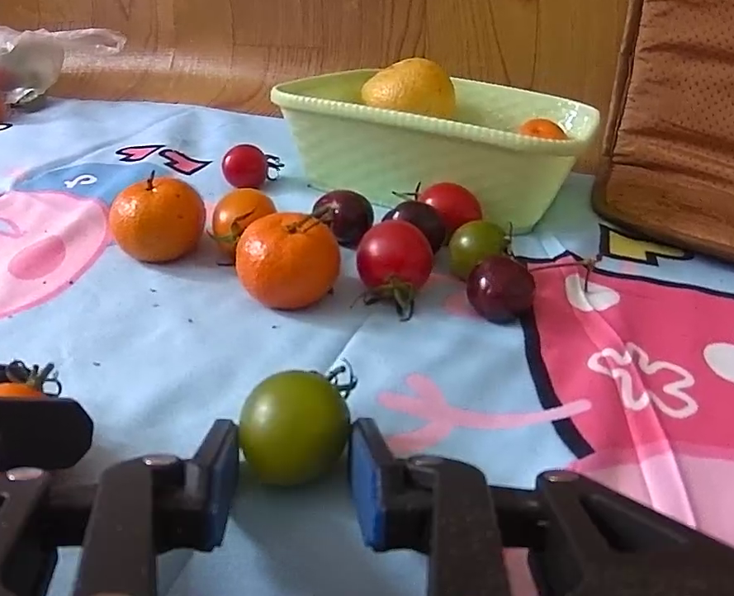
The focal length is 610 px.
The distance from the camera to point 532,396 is 19.4 cm.
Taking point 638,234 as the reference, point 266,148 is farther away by 8.5 cm.
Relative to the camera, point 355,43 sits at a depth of 48.4 cm.
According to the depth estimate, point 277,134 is 43.2 cm from the camera.
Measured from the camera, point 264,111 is 49.9 cm away.
